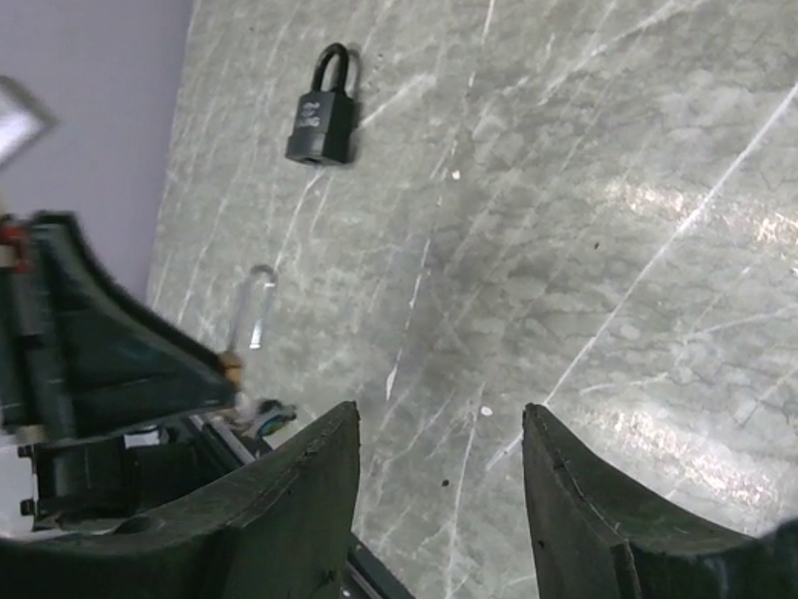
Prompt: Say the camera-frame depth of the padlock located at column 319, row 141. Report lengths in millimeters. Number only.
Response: 432

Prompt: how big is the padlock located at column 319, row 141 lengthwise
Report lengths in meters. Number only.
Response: 0.092

